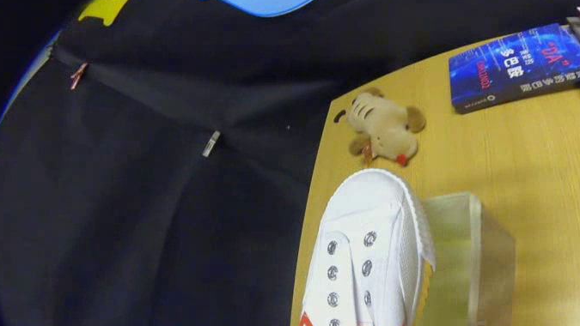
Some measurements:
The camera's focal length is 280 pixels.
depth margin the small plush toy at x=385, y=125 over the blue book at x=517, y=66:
16.3 cm
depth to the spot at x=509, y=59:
35.9 cm
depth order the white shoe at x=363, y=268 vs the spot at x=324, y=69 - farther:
The spot at x=324, y=69
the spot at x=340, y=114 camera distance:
79.4 cm
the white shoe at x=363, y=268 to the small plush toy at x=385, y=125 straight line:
41.5 cm
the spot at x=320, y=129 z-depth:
108.6 cm
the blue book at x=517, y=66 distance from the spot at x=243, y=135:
91.1 cm
